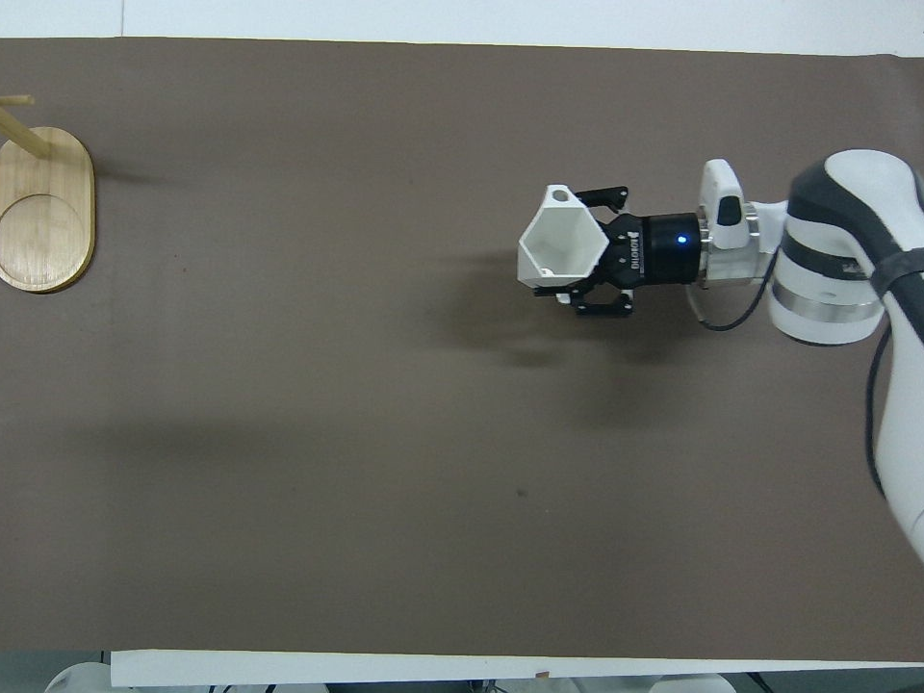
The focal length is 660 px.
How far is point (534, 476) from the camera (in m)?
0.841
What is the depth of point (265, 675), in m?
0.817
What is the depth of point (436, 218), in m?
0.870
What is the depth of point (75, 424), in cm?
83.9
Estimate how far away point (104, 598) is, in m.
0.814
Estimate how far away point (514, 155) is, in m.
0.877
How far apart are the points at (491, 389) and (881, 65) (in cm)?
68.4
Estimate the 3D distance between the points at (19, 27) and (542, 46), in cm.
70.9
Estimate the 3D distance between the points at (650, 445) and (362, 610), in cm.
42.3
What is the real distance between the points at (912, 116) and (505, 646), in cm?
88.2
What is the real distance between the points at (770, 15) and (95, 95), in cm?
92.1
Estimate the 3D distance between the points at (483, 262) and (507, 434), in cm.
22.8
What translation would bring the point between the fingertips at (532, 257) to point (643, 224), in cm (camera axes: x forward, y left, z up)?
-3.3, -11.2, 3.1
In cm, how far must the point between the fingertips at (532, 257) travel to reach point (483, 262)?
13.6
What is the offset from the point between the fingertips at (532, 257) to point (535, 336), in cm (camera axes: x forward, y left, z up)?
11.7, -2.6, -8.7
